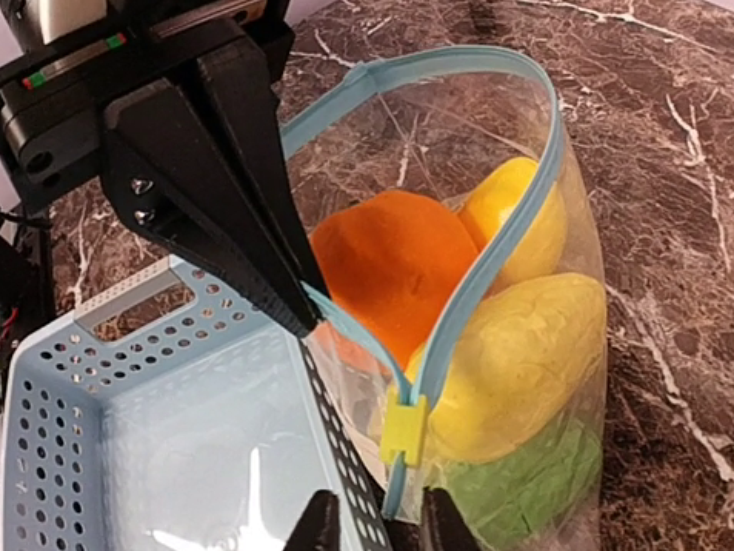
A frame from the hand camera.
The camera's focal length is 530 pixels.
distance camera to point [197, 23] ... 13.1 cm.
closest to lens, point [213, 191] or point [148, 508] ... Point [213, 191].
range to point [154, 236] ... 15.9 cm.
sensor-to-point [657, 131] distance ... 34.0 cm.
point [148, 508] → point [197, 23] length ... 29.3 cm.
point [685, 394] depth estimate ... 23.8 cm.
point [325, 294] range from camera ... 14.2 cm.
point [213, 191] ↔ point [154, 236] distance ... 4.5 cm.
